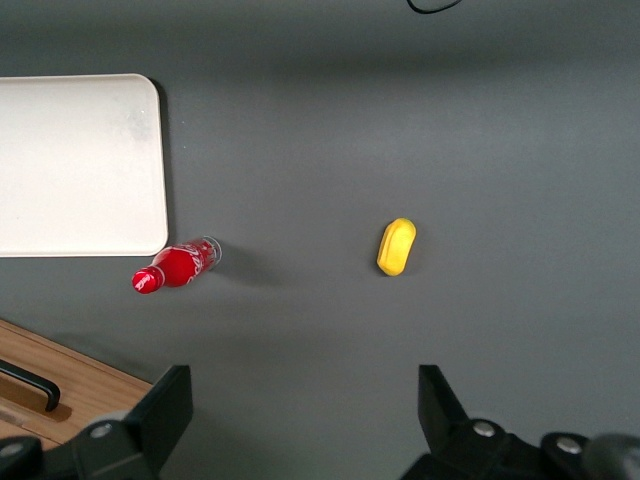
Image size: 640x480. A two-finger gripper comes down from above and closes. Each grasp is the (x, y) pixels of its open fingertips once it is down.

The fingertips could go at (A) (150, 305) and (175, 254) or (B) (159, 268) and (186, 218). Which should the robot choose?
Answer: A

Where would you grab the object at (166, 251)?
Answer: [[141, 300], [159, 246]]

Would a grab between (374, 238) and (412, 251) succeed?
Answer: Yes

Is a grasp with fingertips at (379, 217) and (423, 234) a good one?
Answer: Yes

